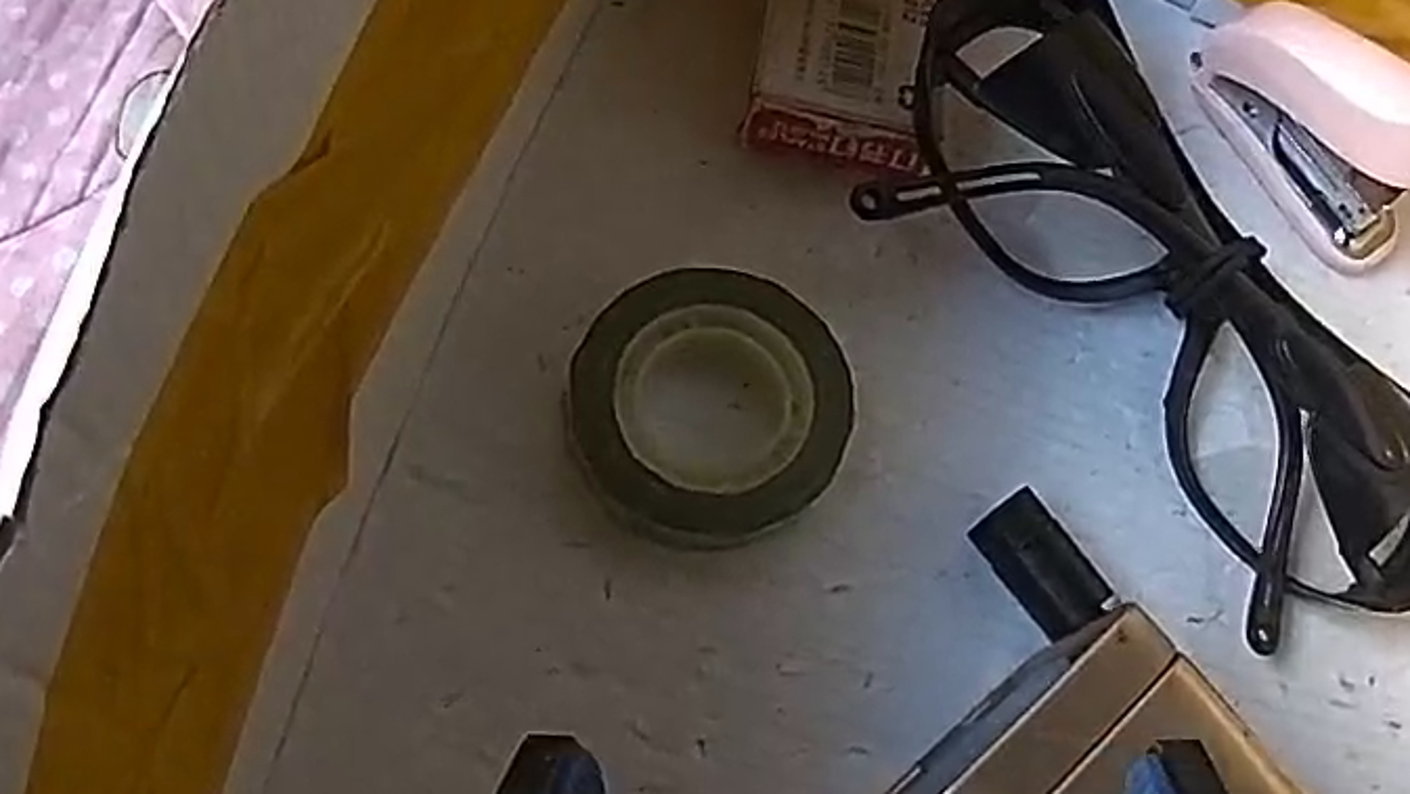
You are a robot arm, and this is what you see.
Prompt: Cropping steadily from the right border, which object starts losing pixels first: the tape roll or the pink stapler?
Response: The pink stapler.

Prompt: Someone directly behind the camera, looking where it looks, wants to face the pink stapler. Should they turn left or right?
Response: Right.

